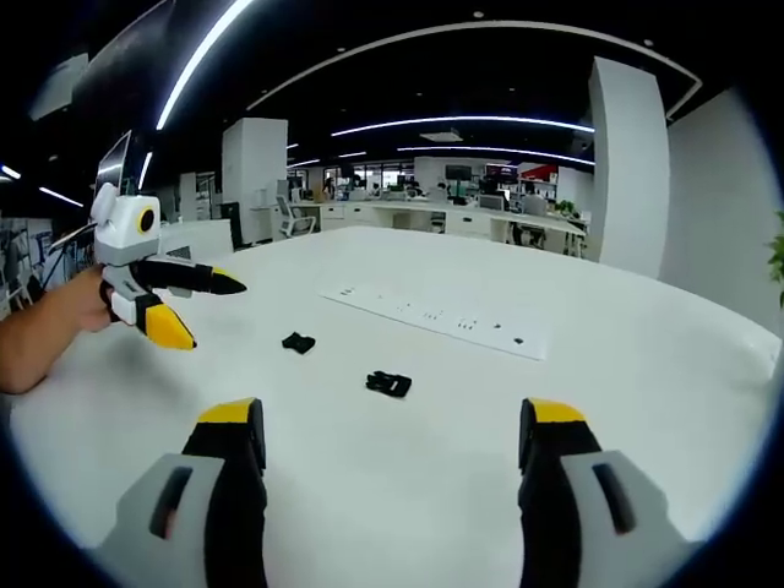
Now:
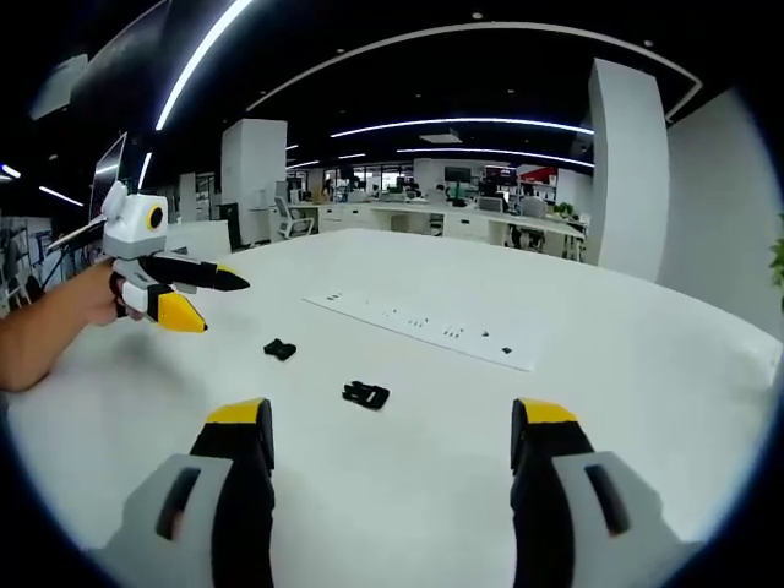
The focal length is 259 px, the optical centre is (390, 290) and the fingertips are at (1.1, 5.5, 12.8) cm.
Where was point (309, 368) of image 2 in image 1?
[329, 360]
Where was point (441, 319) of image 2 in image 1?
[454, 312]
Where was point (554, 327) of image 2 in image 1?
[560, 320]
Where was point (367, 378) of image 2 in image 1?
[389, 368]
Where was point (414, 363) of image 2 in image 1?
[432, 353]
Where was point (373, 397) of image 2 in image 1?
[395, 386]
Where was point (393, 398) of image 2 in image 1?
[413, 388]
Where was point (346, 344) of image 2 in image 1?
[363, 337]
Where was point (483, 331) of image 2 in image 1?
[495, 323]
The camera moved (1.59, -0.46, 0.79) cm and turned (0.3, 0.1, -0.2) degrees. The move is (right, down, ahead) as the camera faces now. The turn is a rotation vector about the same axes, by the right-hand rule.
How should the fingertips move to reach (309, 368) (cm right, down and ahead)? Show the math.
Match in image 1: (329, 360)
Lens distortion: too large to triangulate
Estimated depth ≈ 20.7 cm
Right of the camera ≈ -6.9 cm
Down from the camera ≈ 6.6 cm
Offset = (right, down, depth) - fingertips = (-6.9, 6.6, 20.7) - (1.1, 5.5, 12.8) = (-8.0, 1.1, 7.9) cm
Between the fingers? no
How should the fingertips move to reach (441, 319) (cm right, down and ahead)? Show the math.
Match in image 1: (454, 312)
Lens distortion: too large to triangulate
Estimated depth ≈ 29.6 cm
Right of the camera ≈ 6.0 cm
Down from the camera ≈ 3.3 cm
Offset = (right, down, depth) - fingertips = (6.0, 3.3, 29.6) - (1.1, 5.5, 12.8) = (4.9, -2.2, 16.8) cm
Between the fingers? no
